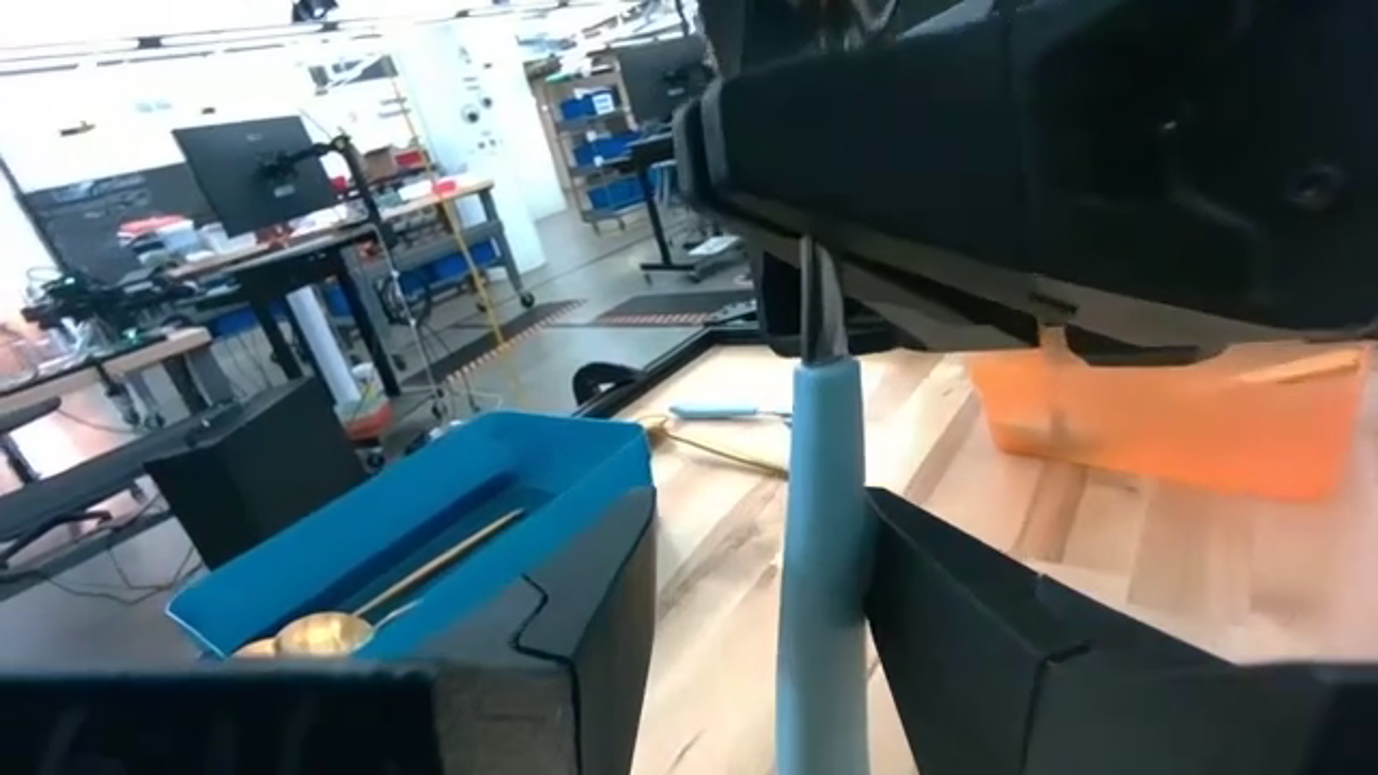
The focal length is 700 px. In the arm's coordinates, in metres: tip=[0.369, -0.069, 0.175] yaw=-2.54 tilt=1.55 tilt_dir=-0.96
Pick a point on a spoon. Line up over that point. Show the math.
Spoon: at (726, 453)
Going straight down, the gripper lands: below the picture
Gap right in the picture ≈ -0.025 m
Gap up in the picture ≈ 0.399 m
Picture right, in the arm's axes = (cos(yaw), sin(yaw)) = (cos(-2.54), sin(-2.54)) = (-0.824, -0.566)
Picture up, in the arm's axes = (-sin(yaw), cos(yaw)) = (0.566, -0.824)
Move = gap right · picture right + gap up · picture up = -0.025 · (-0.824, -0.566) + 0.399 · (0.566, -0.824) = (0.246, -0.315) m
New position = tip + move = (0.369, -0.069) + (0.246, -0.315) = (0.615, -0.384) m
Distance to move = √(0.246² + (-0.315)²) = 0.400 m
Lined up already (within 0.02 m)? 0.400 ≥ 0.02, so no
